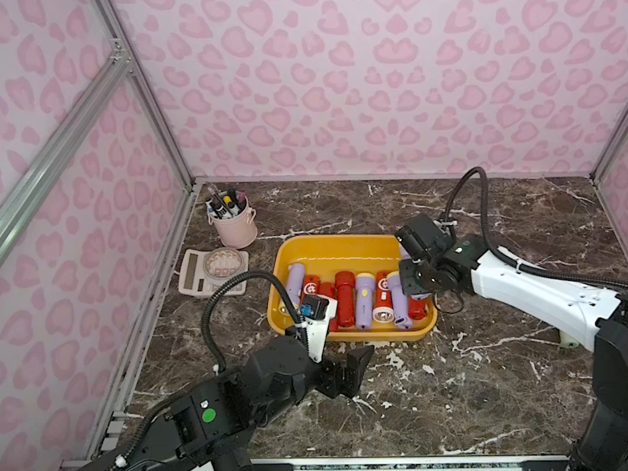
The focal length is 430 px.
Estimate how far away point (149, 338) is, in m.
0.946
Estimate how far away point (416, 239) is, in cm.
69.0
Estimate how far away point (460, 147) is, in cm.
119.7
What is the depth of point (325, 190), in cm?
121.2
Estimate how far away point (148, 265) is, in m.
1.090
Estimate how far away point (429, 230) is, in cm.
68.5
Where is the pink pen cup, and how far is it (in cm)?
(237, 231), 105.5 cm
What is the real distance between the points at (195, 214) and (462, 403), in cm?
81.2
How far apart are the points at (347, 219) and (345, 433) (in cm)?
52.2
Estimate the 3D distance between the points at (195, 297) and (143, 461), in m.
0.539
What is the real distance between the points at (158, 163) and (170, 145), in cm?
5.7
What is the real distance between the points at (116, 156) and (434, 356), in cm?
82.2
